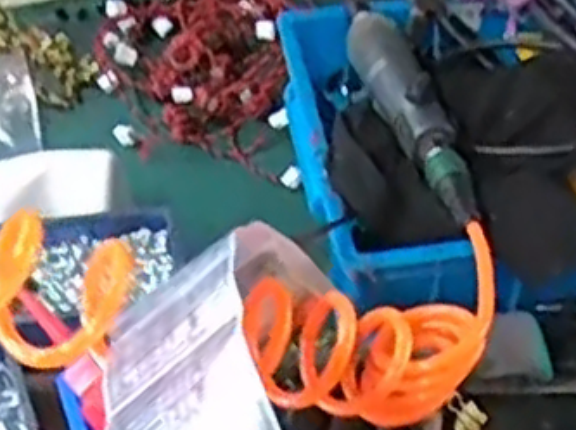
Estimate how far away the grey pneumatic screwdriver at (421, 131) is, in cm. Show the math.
Edge pixels: (359, 11), (469, 223)
True span across the line of sight ≈ 15.9 cm
Span in pixels = √((469 − 359)² + (223 − 11)²) = 239 px
Focal length ≈ 1050 px
Distance from the camera = focal length × true span / span in pixels = 1050 × 15.9 / 239 = 69.9 cm
